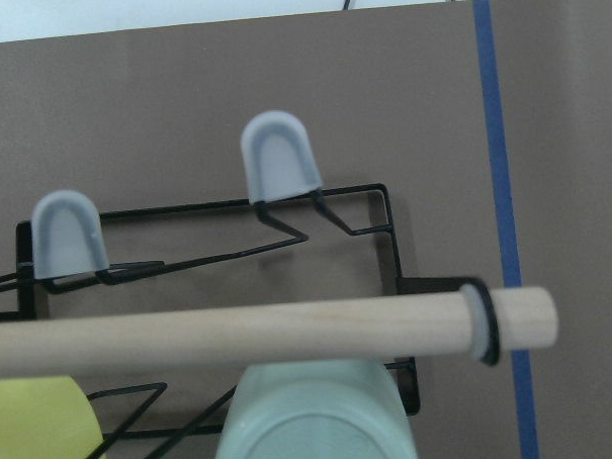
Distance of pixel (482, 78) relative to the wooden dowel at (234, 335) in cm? 26
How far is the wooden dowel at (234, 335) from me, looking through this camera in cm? 11
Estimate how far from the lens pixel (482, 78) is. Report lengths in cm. 30
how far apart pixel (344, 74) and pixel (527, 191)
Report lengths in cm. 14
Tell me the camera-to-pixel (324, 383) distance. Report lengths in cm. 13
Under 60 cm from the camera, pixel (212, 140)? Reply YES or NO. YES
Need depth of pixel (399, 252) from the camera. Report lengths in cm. 29
